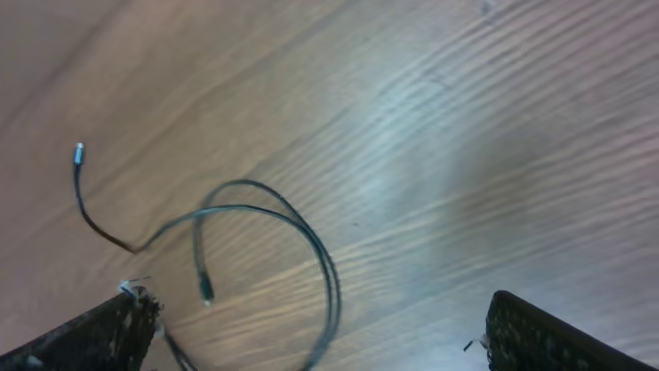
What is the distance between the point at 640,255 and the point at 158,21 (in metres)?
0.525

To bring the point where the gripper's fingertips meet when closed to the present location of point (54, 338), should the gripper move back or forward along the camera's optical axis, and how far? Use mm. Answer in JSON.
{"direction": "back", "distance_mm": 31}

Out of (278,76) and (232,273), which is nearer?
(278,76)

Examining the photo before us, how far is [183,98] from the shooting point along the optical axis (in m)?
0.388

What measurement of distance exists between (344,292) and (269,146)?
173mm

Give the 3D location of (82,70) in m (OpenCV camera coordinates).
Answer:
(-0.321, -0.149, 0.435)

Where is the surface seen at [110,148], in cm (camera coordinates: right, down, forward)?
(-28.3, -4.6, 43.5)

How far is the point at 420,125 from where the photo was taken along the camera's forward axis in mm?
306

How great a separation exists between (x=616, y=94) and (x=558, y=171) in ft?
0.229

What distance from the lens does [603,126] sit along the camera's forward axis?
26.1cm

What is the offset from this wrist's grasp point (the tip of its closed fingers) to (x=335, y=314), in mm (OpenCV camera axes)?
(9, 104, 261)

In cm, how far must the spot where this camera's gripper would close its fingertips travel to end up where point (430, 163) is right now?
23.9

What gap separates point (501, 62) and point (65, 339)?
1.053 ft

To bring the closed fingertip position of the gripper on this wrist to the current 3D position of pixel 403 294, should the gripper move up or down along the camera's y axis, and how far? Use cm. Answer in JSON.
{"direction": "down", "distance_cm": 7.4}

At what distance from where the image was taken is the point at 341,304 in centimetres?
35.2

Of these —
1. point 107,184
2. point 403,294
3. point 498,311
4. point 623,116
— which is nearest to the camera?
point 498,311

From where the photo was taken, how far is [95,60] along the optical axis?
16.79 inches

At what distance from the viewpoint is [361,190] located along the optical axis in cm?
33.1

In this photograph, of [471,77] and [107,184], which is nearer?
[471,77]

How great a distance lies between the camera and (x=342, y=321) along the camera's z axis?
353 mm

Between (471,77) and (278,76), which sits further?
(278,76)

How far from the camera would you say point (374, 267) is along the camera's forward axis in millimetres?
335

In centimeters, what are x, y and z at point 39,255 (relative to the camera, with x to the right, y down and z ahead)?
(-44.0, 10.9, 50.7)

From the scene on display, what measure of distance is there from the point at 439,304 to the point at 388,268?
57 mm

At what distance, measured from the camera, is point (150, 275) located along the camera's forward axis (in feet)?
1.430

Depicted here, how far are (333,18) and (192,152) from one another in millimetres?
217

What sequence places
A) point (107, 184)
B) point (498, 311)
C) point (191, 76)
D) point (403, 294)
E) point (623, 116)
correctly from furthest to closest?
point (107, 184), point (191, 76), point (403, 294), point (623, 116), point (498, 311)
